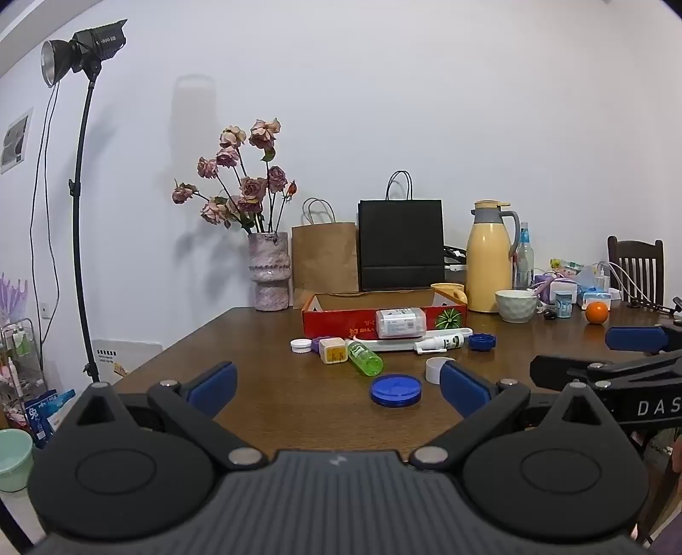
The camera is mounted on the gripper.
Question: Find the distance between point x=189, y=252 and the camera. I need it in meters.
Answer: About 1.048 m from the camera.

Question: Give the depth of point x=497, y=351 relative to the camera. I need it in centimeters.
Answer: It's 51.7 cm away.

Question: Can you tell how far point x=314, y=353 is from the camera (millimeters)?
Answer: Looks like 568 mm.

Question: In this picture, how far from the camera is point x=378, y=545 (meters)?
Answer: Around 0.036 m.

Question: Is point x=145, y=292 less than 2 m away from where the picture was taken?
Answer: yes

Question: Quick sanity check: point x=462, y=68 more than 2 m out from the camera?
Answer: no

